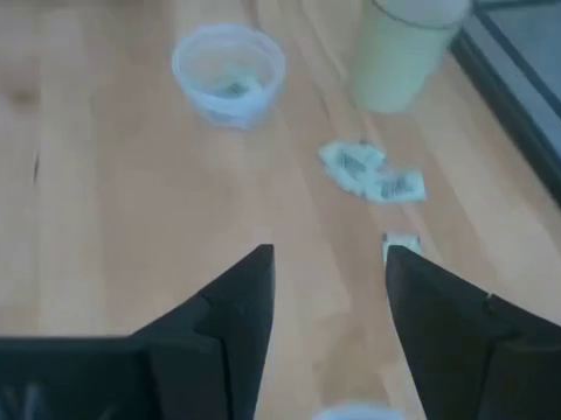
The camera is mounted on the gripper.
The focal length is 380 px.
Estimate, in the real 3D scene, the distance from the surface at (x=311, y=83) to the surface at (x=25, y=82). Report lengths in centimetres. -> around 29.7 cm
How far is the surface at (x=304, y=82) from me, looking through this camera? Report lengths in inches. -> around 16.7 in
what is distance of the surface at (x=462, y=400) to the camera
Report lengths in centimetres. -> around 6.8 cm
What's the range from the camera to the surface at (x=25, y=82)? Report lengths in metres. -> around 0.393 m
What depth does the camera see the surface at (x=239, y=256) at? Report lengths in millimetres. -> around 321 mm
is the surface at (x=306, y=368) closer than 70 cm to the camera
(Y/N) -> Y
